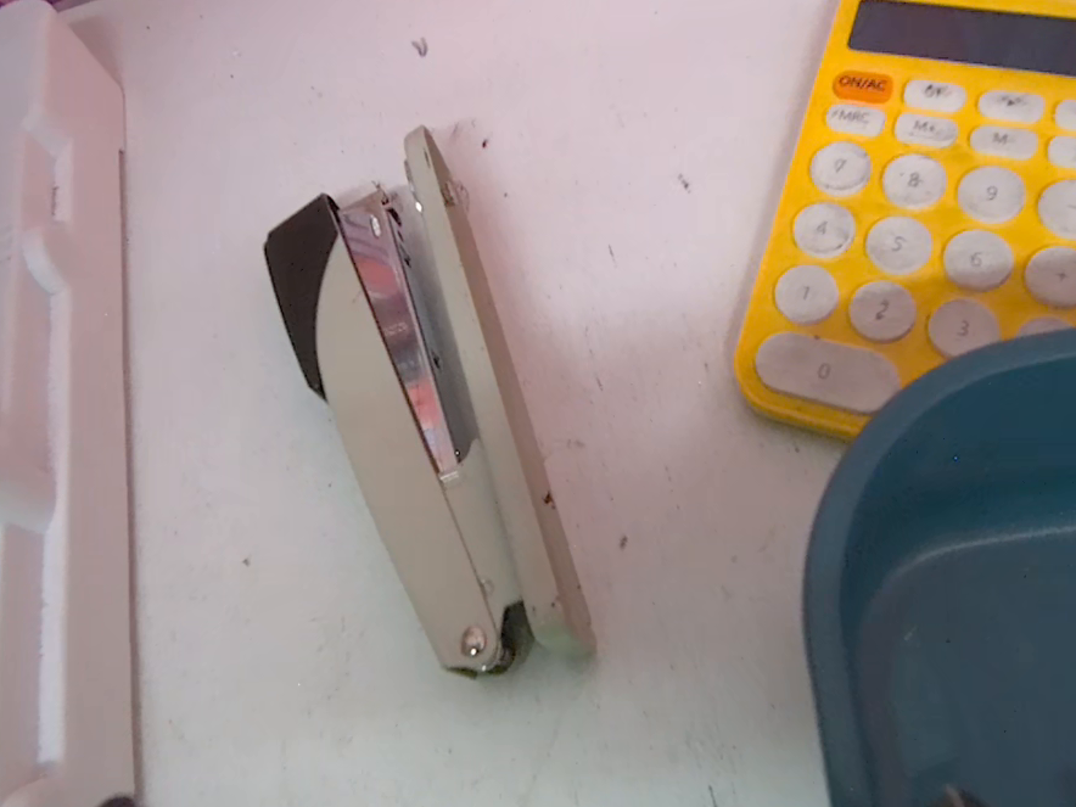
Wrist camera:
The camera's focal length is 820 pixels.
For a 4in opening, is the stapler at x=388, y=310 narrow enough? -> yes
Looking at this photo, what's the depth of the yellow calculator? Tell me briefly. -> Depth: 8.6in.
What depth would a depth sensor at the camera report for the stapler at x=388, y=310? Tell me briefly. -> Estimated at 9.1in.
